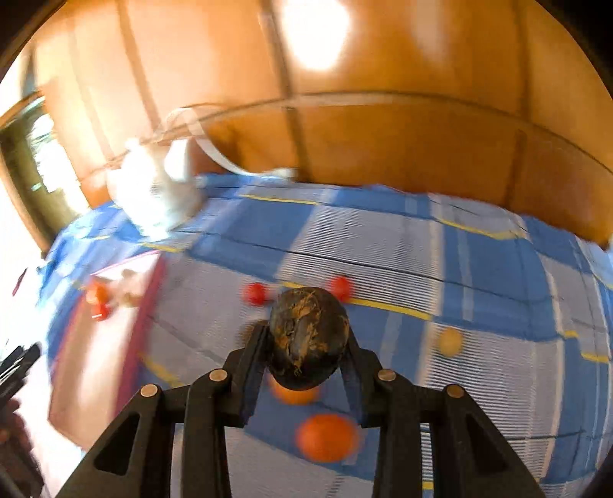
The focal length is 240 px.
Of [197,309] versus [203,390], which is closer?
[203,390]

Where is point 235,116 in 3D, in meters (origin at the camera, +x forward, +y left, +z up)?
(0.379, 0.129, 0.295)

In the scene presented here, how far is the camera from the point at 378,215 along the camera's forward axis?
1.045 feet

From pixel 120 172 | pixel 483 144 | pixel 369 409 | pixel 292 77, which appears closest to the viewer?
pixel 369 409

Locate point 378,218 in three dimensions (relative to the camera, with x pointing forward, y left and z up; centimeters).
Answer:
(31.3, -10.8, 6.9)

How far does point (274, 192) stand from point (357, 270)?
0.771 feet

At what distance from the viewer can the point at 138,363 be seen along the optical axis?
0.690 ft

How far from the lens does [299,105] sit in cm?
33.0

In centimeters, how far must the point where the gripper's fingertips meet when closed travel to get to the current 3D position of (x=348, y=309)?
11.2

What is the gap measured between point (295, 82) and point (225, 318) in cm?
36.9

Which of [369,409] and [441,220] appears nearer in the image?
[369,409]

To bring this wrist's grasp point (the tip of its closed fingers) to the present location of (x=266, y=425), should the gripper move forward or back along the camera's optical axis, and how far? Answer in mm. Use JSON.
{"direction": "forward", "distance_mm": 36}

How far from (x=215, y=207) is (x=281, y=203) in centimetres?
13.7

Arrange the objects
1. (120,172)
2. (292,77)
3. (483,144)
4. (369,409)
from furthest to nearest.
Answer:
1. (120,172)
2. (292,77)
3. (483,144)
4. (369,409)

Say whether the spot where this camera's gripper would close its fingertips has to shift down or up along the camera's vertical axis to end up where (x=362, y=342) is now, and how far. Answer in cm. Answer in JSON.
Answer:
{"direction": "down", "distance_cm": 3.2}

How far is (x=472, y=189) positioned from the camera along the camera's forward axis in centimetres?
30.9

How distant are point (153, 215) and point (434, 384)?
0.469 meters

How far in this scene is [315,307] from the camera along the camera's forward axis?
9.6cm

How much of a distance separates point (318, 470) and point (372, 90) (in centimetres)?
45.4

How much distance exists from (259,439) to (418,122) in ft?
1.440

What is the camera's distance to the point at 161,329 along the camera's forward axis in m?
0.243

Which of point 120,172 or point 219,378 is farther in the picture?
point 120,172

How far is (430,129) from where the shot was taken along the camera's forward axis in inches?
10.87

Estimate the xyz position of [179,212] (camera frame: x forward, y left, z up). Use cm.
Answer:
(38.4, 22.3, 10.2)

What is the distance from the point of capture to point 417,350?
0.614 ft

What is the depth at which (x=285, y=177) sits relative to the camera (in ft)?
1.386

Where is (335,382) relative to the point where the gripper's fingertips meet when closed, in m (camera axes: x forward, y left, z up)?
(0.055, -0.028, -0.062)
